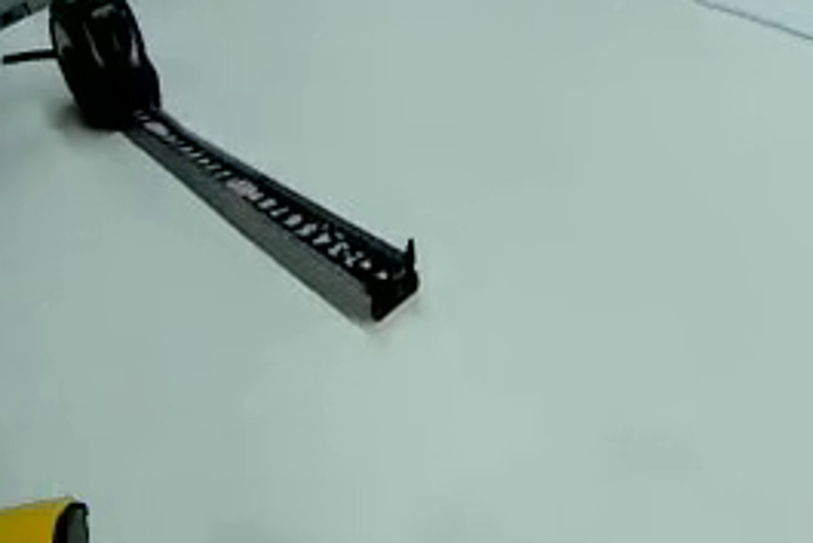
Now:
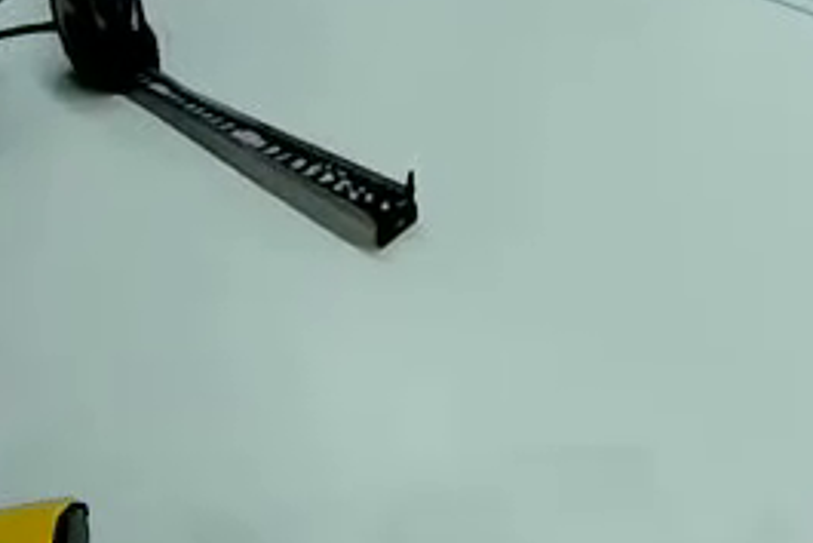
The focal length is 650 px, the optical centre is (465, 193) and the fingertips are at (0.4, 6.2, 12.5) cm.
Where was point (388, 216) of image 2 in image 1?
[385, 286]
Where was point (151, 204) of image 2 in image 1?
[141, 256]
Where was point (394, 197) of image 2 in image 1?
[392, 266]
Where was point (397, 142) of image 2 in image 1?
[401, 198]
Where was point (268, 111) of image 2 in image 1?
[265, 160]
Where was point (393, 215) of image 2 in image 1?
[391, 286]
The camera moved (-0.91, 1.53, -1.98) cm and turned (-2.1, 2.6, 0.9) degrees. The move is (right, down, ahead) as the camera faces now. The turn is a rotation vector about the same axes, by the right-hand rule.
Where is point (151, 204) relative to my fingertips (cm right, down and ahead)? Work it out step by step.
Same point in image 1: (141, 256)
Lens distortion: significant, but it mostly cancels in the depth
With the camera's turn undone = (141, 256) rotated by (2.1, -2.6, -0.9) degrees = (105, 239)
Parallax in x = 105 - 151 = -46 px
Pixels from centre = 105 - 465 = -360 px
Depth = (focal length * move right - pixels from centre * move ahead) / parallax = (650 * (-0.91) - (-360) * (-1.98)) / (-46) = (-591.5 - 712.8) / (-46) = -1304.3 / (-46) = 28.4 cm
Right of the camera ~ -14.9 cm
Down from the camera ~ 0.5 cm
Offset = (right, down, depth) - fingertips = (-14.9, 0.5, 28.4) - (0.4, 6.2, 12.5) = (-15.3, -5.7, 15.9) cm
Would closing now pinch that exact spot? no
